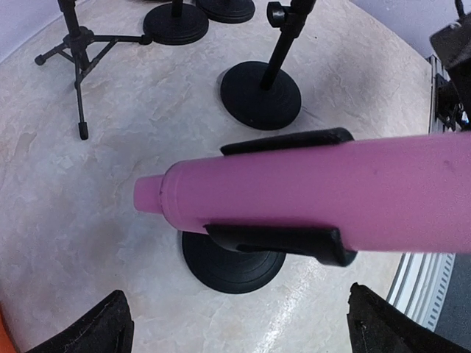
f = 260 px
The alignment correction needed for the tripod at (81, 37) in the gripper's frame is 18.7 cm left and 13.2 cm up.
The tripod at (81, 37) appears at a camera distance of 24.3 cm.
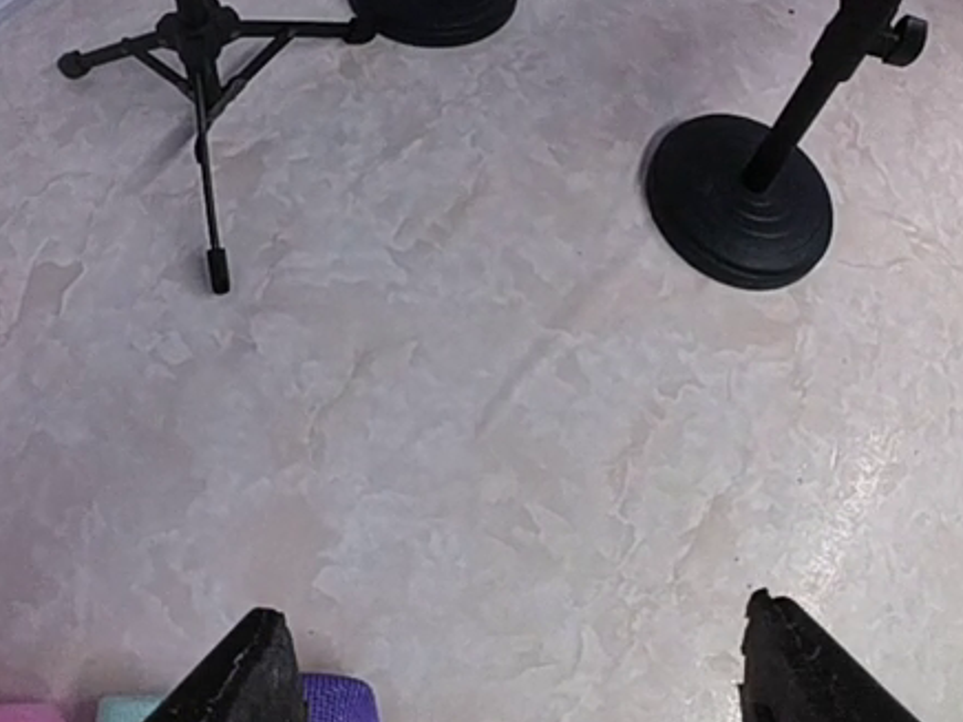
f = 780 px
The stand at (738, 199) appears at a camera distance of 41.3 cm.
